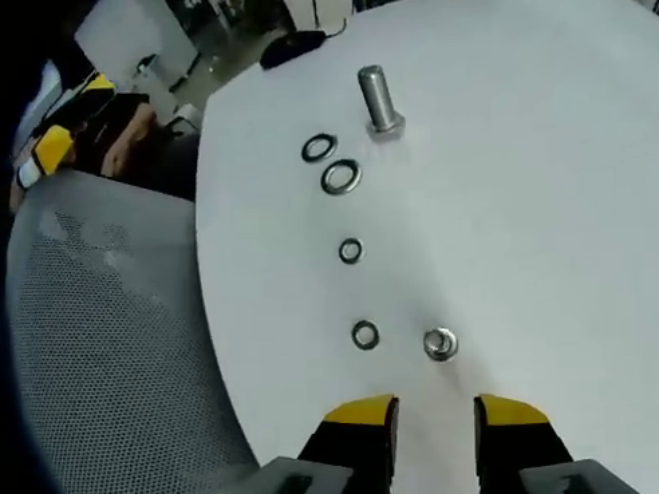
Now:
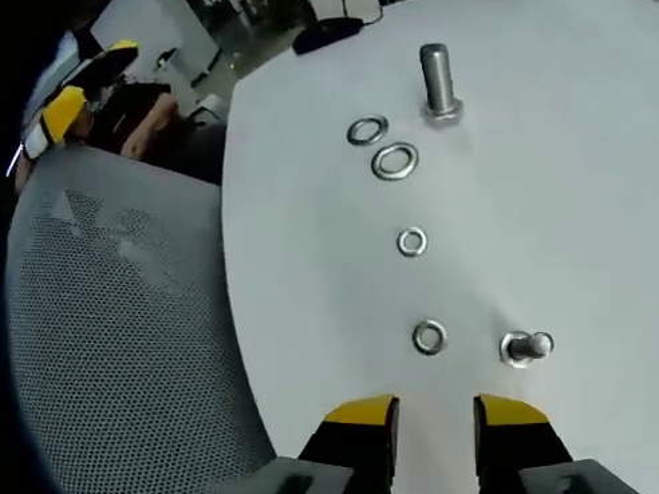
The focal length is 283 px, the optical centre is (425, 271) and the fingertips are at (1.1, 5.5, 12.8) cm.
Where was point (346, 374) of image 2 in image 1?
[302, 368]
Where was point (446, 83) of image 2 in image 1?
[385, 102]
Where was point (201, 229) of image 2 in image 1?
[177, 244]
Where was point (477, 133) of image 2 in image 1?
[420, 146]
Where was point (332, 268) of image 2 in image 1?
[288, 275]
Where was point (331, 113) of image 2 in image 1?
[289, 129]
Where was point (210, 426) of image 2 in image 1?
[190, 425]
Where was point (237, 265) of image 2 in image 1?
[210, 273]
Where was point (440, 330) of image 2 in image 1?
[375, 327]
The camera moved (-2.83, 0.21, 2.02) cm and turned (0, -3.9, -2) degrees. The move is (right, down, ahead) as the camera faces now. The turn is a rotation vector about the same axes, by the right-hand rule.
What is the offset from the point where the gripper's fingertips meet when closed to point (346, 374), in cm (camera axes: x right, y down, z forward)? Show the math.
Same point in image 1: (302, 368)
Lens distortion: too large to triangulate
Estimated depth ≈ 15.8 cm
Right of the camera ≈ -4.8 cm
Down from the camera ≈ 6.2 cm
From the fingertips = (right, down, depth) − fingertips = (-4.8, 6.2, 15.8) − (1.1, 5.5, 12.8) = (-5.9, 0.7, 3.0) cm
Would closing now pinch that exact spot? no
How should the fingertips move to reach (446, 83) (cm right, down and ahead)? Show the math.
Same point in image 1: (385, 102)
Lens distortion: too large to triangulate
Estimated depth ≈ 16.8 cm
Right of the camera ≈ 1.5 cm
Down from the camera ≈ -13.3 cm
From the fingertips = (right, down, depth) − fingertips = (1.5, -13.3, 16.8) − (1.1, 5.5, 12.8) = (0.4, -18.8, 4.0) cm
Would closing now pinch that exact spot? no
